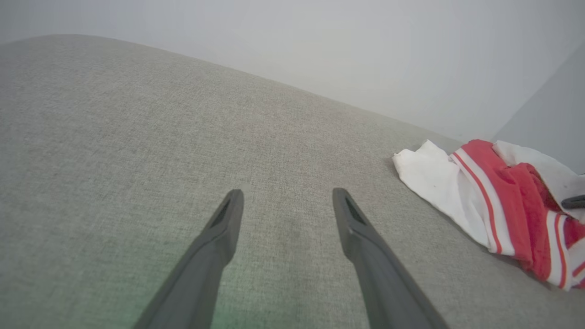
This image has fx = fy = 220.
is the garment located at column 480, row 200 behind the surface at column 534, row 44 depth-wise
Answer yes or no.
No.
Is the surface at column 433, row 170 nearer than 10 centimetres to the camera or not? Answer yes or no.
No.
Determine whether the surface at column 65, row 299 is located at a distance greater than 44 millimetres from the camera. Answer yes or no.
Yes.
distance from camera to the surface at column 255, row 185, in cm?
The depth is 17.1 centimetres.
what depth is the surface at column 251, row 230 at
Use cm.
I'd estimate 14.5 centimetres.
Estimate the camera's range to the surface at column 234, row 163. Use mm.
Around 183 millimetres.
